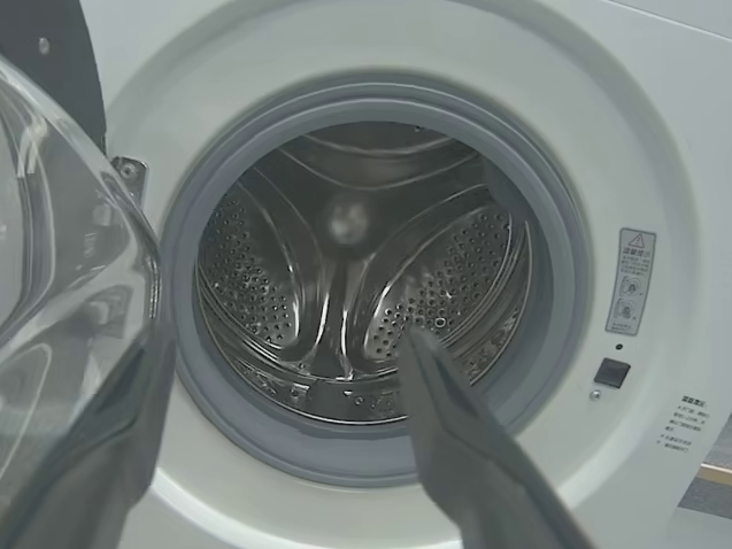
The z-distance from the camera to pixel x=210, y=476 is 19.0 inches.
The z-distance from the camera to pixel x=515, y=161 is 15.9 inches.
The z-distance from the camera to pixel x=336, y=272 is 30.5 inches.
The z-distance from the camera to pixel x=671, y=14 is 14.6 inches.
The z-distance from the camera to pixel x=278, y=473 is 19.2 inches.
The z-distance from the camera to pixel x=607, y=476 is 18.7 inches.
